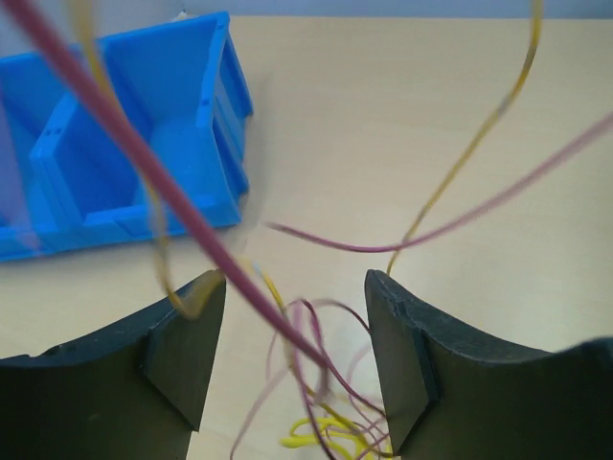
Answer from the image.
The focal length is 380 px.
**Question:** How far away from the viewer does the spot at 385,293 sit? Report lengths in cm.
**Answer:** 11.2 centimetres

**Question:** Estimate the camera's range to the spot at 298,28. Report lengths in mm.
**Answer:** 598 millimetres

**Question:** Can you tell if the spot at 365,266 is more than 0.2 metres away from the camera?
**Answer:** yes

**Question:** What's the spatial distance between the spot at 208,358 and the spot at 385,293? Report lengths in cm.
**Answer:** 6.1 centimetres

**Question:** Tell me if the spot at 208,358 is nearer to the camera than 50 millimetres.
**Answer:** no

